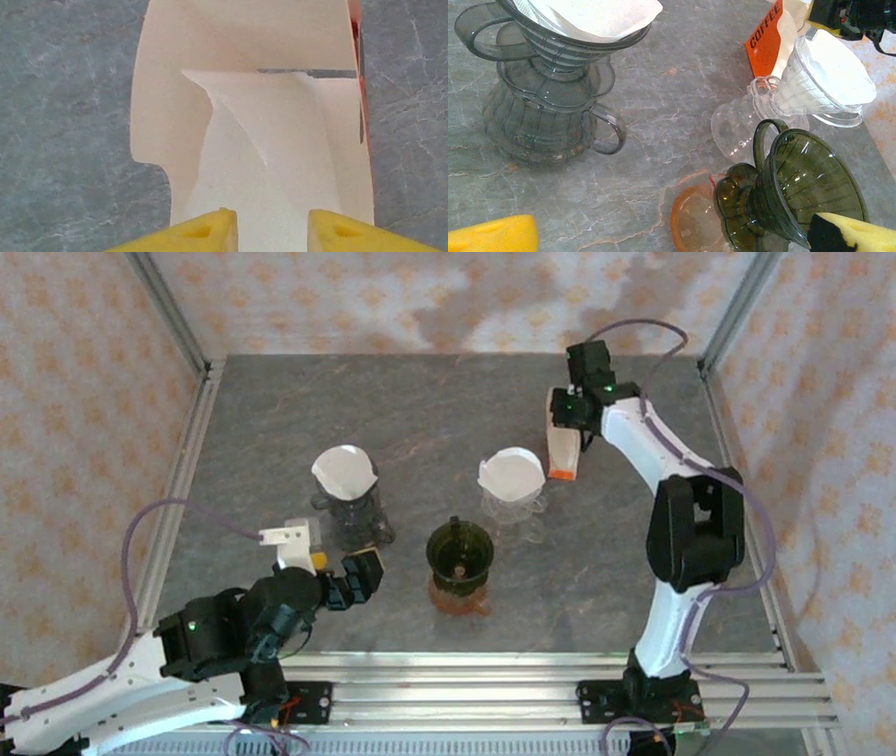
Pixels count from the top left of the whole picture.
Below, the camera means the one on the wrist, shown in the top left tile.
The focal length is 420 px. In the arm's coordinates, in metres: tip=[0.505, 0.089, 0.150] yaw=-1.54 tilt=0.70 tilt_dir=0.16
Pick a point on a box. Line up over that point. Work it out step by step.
Box: at (246, 23)
Where the gripper would land: (299, 198)
Error right in the picture: about -0.011 m
Error up in the picture: about 0.058 m
Picture right, in the arm's axes = (cos(yaw), sin(yaw)) = (cos(-1.54), sin(-1.54)) = (0.031, -1.000)
Picture up, in the arm's axes = (-sin(yaw), cos(yaw)) = (1.000, 0.031)
Move = error right * picture right + error up * picture up = -0.011 * (0.031, -1.000) + 0.058 * (1.000, 0.031) = (0.058, 0.013) m
New position = tip + move = (0.505, 0.089) + (0.058, 0.013) = (0.563, 0.102) m
Distance to move = sqrt(0.058^2 + 0.013^2) = 0.059 m
Lined up to begin with (within 0.02 m)? 0.059 >= 0.02, so no
